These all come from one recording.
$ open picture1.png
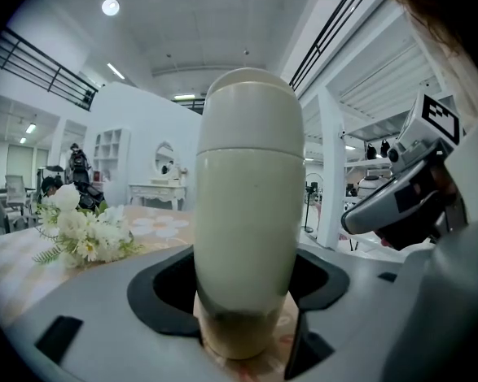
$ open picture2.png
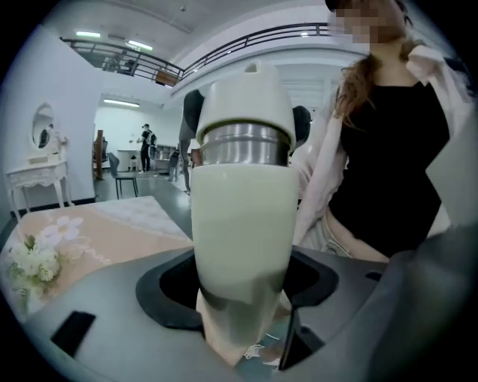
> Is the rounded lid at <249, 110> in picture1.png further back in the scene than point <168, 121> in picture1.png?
No
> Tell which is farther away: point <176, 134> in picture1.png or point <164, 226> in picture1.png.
Point <176, 134> in picture1.png
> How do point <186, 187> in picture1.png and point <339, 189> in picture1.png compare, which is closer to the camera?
Point <339, 189> in picture1.png
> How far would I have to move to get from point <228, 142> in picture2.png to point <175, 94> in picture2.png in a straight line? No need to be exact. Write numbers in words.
Thirteen feet
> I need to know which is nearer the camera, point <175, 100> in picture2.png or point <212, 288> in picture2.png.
Point <212, 288> in picture2.png
